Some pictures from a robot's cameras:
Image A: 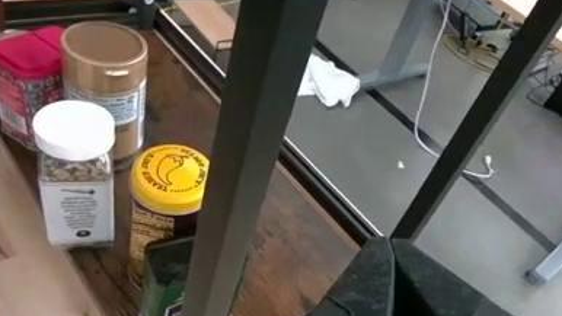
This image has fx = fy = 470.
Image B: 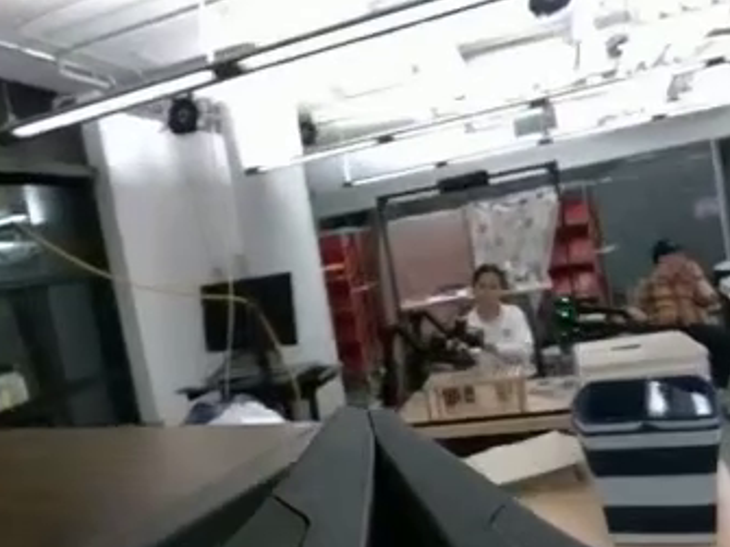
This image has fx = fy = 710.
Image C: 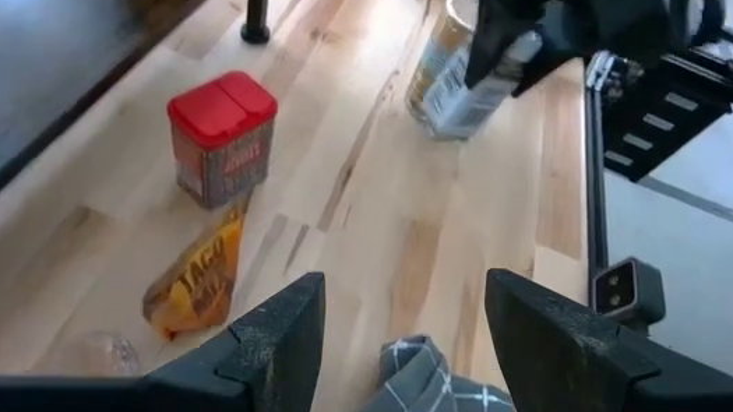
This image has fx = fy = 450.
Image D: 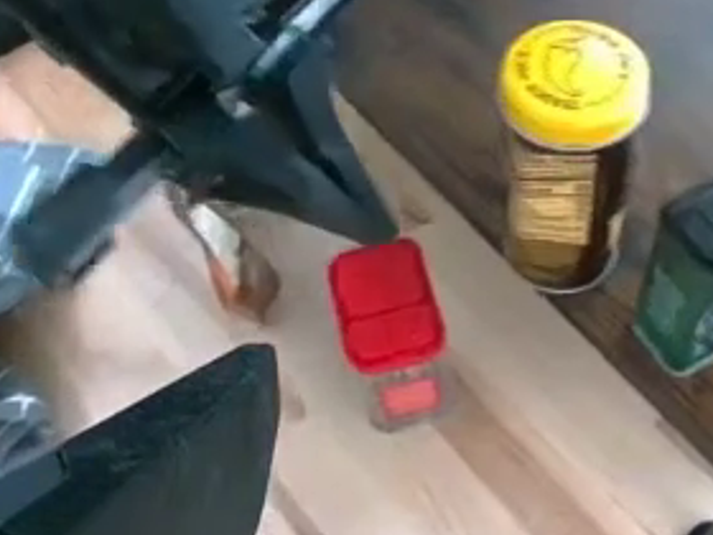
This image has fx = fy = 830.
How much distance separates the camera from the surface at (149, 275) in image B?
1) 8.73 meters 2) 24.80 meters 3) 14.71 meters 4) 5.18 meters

4

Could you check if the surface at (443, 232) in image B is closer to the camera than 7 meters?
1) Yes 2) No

1

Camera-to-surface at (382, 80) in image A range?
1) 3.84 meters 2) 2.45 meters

2

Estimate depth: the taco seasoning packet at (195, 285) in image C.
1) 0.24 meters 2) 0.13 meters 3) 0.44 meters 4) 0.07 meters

1

